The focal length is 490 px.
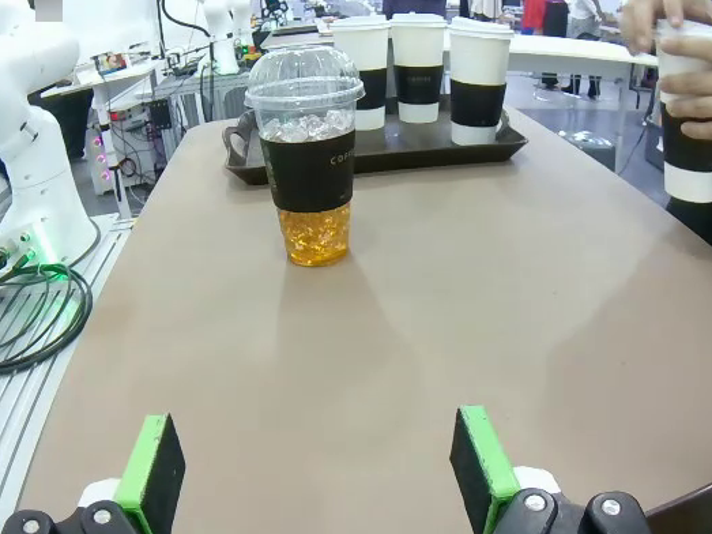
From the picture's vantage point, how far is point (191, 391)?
11.74 inches

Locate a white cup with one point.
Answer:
[693, 150]

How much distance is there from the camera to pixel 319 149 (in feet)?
1.174

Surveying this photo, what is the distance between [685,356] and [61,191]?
83.1cm

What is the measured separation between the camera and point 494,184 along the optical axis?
553 millimetres

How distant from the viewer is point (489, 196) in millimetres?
525

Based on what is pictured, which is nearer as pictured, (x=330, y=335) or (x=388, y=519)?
(x=388, y=519)

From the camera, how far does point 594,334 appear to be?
0.323m

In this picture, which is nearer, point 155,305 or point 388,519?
point 388,519

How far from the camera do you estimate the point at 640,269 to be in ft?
1.270

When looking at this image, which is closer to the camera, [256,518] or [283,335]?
[256,518]

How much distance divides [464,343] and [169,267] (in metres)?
0.272

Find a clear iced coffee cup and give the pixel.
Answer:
(308, 153)

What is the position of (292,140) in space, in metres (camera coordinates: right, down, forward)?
(-0.047, -0.093, 0.354)

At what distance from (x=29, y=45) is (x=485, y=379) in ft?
2.446

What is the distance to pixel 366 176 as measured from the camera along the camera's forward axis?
1.926ft

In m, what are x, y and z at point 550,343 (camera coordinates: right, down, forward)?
(0.133, 0.053, 0.318)

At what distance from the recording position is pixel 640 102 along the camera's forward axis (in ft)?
14.585

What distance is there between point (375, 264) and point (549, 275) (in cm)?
14.7
